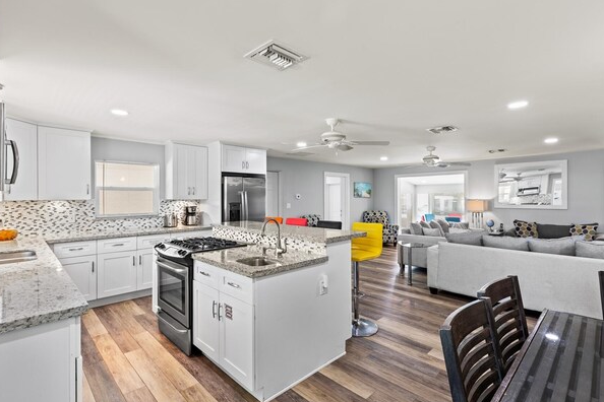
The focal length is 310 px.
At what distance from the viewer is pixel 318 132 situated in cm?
431

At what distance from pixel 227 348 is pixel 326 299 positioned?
87 cm

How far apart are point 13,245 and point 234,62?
9.75 feet

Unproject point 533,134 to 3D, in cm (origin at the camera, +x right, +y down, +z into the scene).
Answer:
(334, -96, 448)

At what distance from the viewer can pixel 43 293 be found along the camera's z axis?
1495 millimetres

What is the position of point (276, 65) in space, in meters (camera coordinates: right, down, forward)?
(-0.18, -0.93, 2.11)

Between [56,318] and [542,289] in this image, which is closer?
[56,318]

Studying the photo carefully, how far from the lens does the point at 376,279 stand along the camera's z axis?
5.14 meters

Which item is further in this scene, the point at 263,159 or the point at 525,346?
the point at 263,159

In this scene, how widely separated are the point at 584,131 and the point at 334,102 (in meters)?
3.88

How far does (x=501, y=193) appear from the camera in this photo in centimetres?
712

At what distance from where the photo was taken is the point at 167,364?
2.60m

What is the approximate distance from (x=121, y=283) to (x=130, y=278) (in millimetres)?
122

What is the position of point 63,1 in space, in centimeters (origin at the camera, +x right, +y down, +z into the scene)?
(-113, -95, 144)

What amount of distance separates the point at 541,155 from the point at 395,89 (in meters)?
5.85

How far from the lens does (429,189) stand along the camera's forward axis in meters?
9.76

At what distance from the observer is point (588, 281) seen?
3.27 m

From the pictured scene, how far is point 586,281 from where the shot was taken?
328 cm

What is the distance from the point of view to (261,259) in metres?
2.58

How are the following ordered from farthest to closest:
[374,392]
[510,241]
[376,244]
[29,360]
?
1. [510,241]
2. [376,244]
3. [374,392]
4. [29,360]

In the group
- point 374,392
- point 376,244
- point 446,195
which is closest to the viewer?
point 374,392

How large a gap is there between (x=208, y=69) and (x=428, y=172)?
725 cm

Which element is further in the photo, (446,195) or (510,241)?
(446,195)
